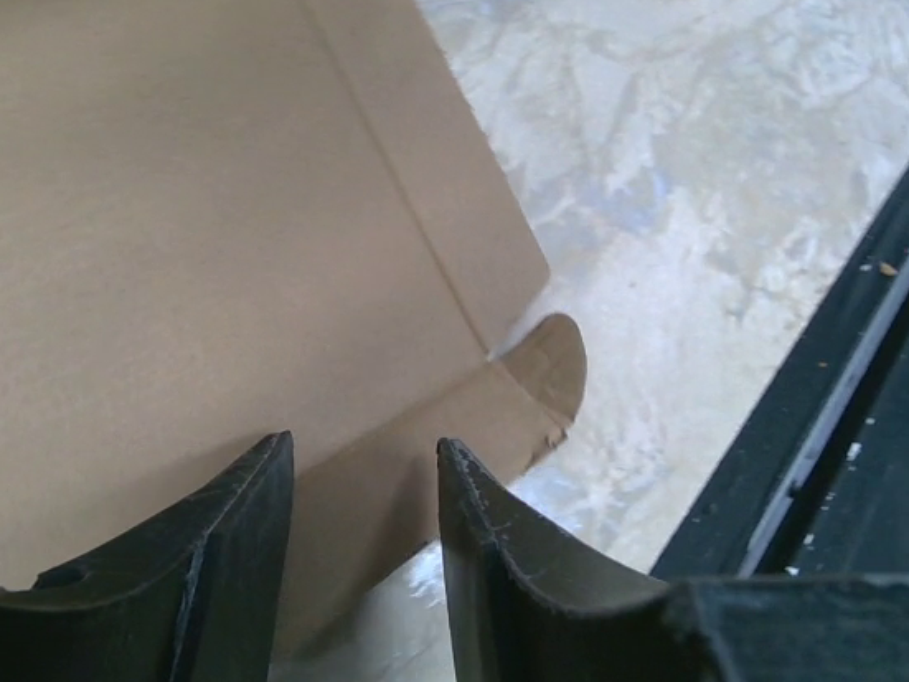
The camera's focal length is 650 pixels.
Operator: I'm aiming for the cardboard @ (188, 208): left or right from here?
a) left b) right
Robot: a
Operator: What distance along the pointing axis separates the jaws from the cardboard?
a) 19.7 cm b) 41.4 cm c) 9.4 cm d) 4.5 cm
Robot: d
